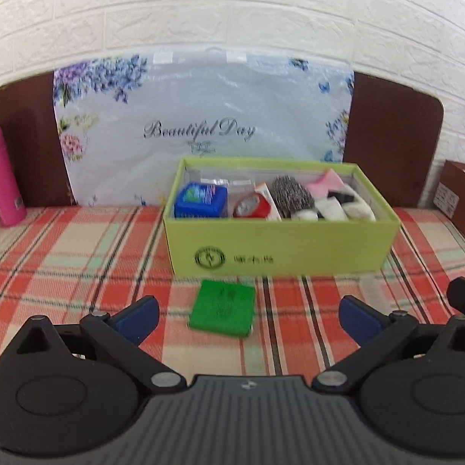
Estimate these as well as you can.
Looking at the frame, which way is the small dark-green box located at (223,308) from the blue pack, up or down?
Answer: down
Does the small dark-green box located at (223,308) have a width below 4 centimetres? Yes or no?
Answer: no
